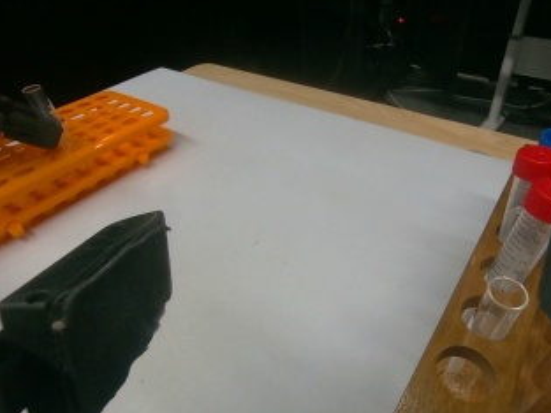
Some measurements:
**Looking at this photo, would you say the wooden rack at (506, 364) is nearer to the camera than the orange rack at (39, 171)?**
yes

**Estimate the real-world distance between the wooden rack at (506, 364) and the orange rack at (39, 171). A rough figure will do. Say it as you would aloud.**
thirty-nine centimetres

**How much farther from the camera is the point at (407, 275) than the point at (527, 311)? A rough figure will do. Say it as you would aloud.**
thirteen centimetres

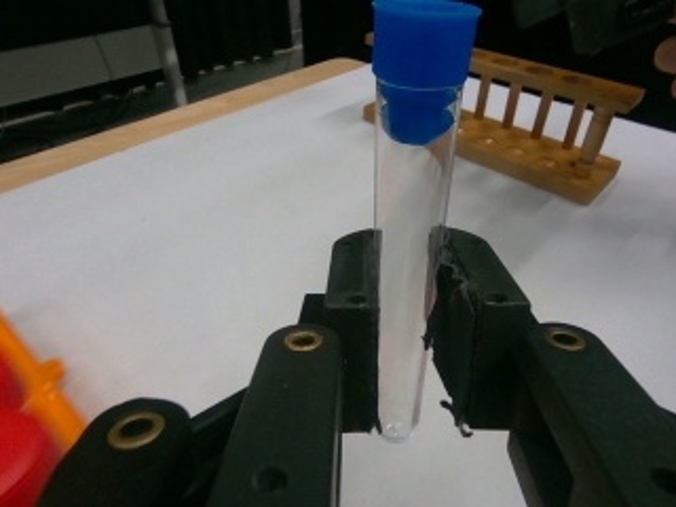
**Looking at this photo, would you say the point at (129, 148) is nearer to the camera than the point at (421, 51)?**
no

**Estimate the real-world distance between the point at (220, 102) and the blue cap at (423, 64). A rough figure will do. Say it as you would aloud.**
fifty-five centimetres

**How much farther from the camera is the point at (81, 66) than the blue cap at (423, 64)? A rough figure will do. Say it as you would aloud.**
one hundred fifty-three centimetres

